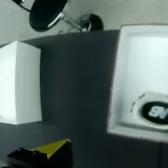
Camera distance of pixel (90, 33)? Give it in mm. 575 mm.
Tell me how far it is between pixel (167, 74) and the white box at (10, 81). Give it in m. 0.745 m.
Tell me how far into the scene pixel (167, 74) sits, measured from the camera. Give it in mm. 428 mm.
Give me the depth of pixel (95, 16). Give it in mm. 1443 mm.
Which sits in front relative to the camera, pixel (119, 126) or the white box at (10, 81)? Pixel (119, 126).
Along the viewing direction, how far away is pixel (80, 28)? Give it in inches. 53.6 in.
